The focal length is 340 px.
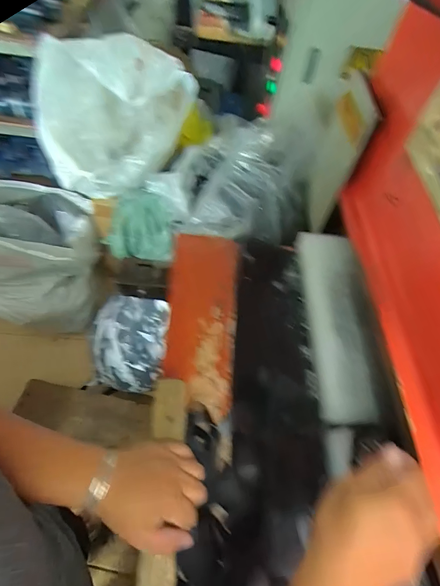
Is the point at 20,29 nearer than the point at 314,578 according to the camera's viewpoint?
No

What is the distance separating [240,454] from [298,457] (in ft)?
0.25

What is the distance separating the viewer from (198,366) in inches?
20.28

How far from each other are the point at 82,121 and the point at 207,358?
0.93 m

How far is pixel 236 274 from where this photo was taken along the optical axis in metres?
0.61

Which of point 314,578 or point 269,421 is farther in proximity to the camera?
point 269,421

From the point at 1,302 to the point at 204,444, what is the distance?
1.21m

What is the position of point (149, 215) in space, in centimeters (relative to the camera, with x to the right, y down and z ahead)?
(-27.1, -29.6, 130.0)

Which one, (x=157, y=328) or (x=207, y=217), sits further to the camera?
(x=157, y=328)

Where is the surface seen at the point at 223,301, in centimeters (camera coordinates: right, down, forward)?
(0.6, 1.4, 57.9)

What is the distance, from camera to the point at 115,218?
136.3 cm

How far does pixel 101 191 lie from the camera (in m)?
1.11

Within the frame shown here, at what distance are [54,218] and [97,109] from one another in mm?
517

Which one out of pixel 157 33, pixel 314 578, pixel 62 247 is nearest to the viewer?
pixel 314 578

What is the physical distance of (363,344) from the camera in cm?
54.9

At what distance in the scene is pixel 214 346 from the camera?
1.754 feet

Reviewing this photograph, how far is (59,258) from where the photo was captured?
127.8 cm

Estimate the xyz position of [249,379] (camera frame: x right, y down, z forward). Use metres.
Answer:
(0.045, 0.131, 0.513)

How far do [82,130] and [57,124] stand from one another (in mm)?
107

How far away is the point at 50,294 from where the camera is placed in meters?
1.37

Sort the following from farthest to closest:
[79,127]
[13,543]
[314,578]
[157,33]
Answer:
[157,33], [79,127], [314,578], [13,543]

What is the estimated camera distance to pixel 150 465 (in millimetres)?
363

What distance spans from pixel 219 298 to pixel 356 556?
1.267 ft
